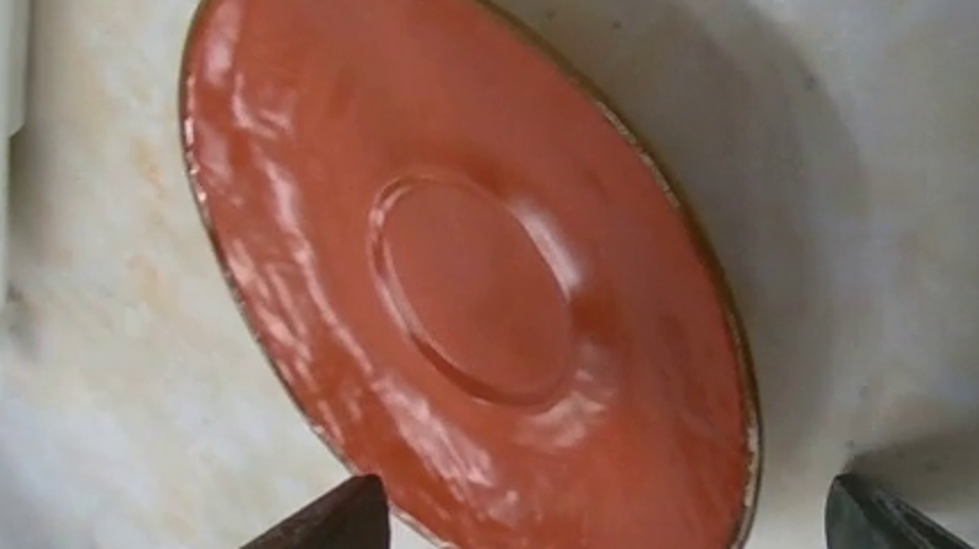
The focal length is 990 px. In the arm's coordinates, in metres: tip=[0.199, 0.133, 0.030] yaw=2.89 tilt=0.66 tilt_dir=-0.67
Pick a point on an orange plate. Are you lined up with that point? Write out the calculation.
Orange plate: pixel (471, 271)
Where the gripper would land, going straight down: (623, 478)
Error right in the picture: about -0.030 m
Error up in the picture: about 0.026 m
Picture right, in the arm's axes = (cos(yaw), sin(yaw)) = (cos(2.89), sin(2.89)) = (-0.969, 0.249)
Picture up, in the arm's axes = (-sin(yaw), cos(yaw)) = (-0.249, -0.969)
Move = error right * picture right + error up * picture up = -0.030 * (-0.969, 0.249) + 0.026 * (-0.249, -0.969) = (0.023, -0.033) m
Target = tip + move = (0.199, 0.133) + (0.023, -0.033) = (0.222, 0.100) m
Length of the move = sqrt(0.023^2 + (-0.033)^2) = 0.040 m
Lined up (within 0.02 m)? 0.040 >= 0.02, so no
